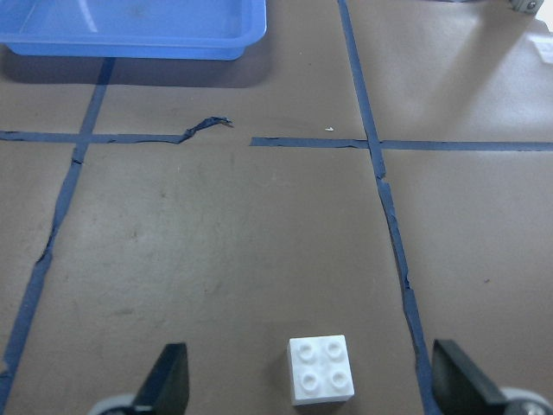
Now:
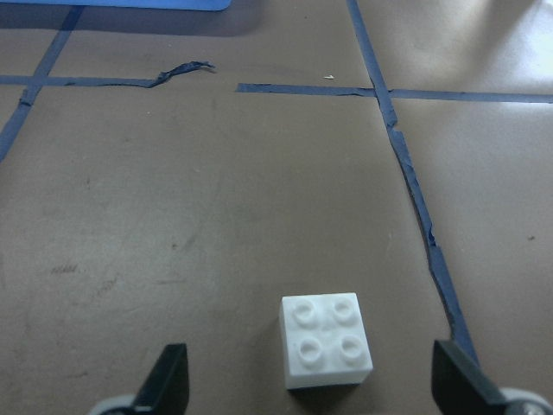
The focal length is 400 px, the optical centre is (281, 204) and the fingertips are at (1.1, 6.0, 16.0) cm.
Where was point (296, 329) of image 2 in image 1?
[299, 364]
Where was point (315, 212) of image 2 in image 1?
[315, 260]
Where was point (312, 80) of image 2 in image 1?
[315, 133]
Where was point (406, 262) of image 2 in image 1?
[385, 303]
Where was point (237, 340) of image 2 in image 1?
[256, 368]
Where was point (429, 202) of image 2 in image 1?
[407, 250]
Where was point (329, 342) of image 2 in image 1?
[323, 374]
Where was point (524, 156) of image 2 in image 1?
[489, 205]
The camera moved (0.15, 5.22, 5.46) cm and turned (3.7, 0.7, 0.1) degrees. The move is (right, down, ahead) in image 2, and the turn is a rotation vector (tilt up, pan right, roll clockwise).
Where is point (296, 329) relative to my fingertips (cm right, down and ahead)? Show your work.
Same point in image 1: (299, 364)
Lens distortion: small
With the camera's turn undone = (299, 364) rotated by (-3.7, -0.7, -0.1) degrees = (295, 395)
Shift in y = 395 - 329 = 66 px
Pixels from centre = 395 - 204 = 191 px
Depth = (focal length * move down - pixels from centre * move ahead) / shift = (400 * 5.22 - 191 * 5.46) / 66 = (2088 - 1042.86) / 66 = 1045.14 / 66 = 15.8 cm
Right of the camera = (x - centre x) * depth / focal length = (296 - 281) * 15.8 / 400 = 0.6 cm
Down from the camera = (y - centre y) * depth / focal length = (329 - 204) * 15.8 / 400 = 4.9 cm
From the fingertips = (right, down, depth) - fingertips = (0.6, 4.9, 15.8) - (1.1, 6.0, 16.0) = (-0.5, -1.1, -0.2) cm
Is that point where the fingertips would close? maybe
